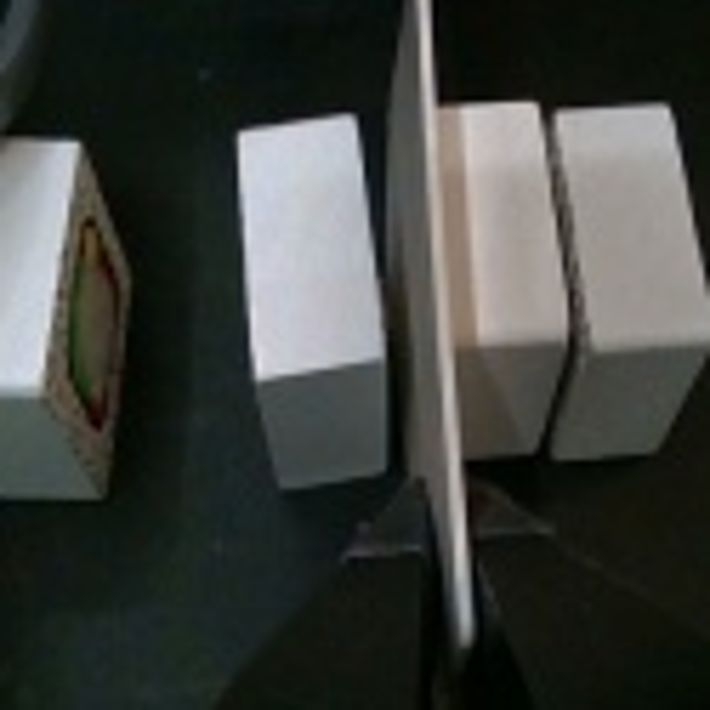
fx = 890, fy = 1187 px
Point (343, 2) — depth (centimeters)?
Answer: That's 21.4 centimeters.
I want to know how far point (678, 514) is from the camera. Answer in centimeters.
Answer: Maybe 17.3 centimeters.
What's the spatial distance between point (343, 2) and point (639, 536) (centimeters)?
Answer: It's about 11.5 centimeters.
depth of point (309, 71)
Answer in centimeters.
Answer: Roughly 20.8 centimeters.
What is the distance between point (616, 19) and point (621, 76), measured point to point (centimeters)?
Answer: Approximately 1.3 centimeters.
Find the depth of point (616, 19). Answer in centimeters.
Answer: The camera is 21.2 centimeters from point (616, 19).
